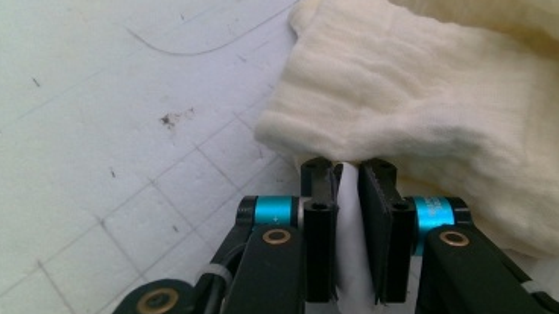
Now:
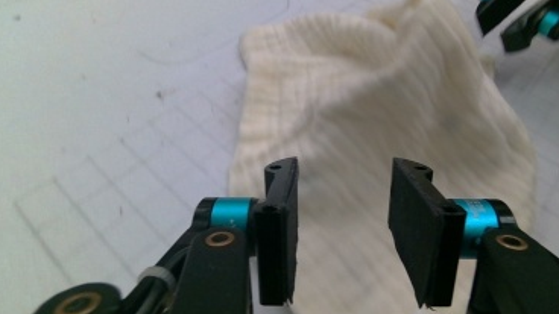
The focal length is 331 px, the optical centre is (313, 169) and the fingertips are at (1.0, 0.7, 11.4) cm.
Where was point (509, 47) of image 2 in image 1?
out of view
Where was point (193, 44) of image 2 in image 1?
[220, 18]
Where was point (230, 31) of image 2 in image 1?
out of view
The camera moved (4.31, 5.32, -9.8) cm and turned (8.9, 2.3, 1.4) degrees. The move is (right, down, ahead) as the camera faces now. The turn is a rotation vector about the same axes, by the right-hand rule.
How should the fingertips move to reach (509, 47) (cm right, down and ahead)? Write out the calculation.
In image 1: out of view, so can't triangulate
Depth ~ 23.0 cm
Right of the camera ~ 13.8 cm
Down from the camera ~ -8.6 cm
Offset = (right, down, depth) - fingertips = (13.8, -8.6, 23.0) - (1.0, 0.7, 11.4) = (12.8, -9.3, 11.6) cm
If I closed now, would that point be between the fingertips? no
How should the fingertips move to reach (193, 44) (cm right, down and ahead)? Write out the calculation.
In image 1: (220, 18)
Lens distortion: small
Without the rotation = (220, 18) rotated by (-8.9, -2.3, -1.4) degrees = (208, 77)
Disparity in y = 77 - 44 = 33 px
Pixels from centre = 77 - 169 = -92 px
Depth = (focal length * move down - pixels from centre * move ahead) / disparity = (331 * 5.32 - (-92) * (-9.8)) / 33 = (1760.92 - 901.6) / 33 = 859.32 / 33 = 26.0 cm
Right of the camera = (x - centre x) * depth / focal length = (193 - 313) * 26.0 / 331 = -9.4 cm
Down from the camera = (y - centre y) * depth / focal length = (44 - 169) * 26.0 / 331 = -9.8 cm
Offset = (right, down, depth) - fingertips = (-9.4, -9.8, 26.0) - (1.0, 0.7, 11.4) = (-10.4, -10.5, 14.6) cm
If I closed now, would that point be between the fingertips? no
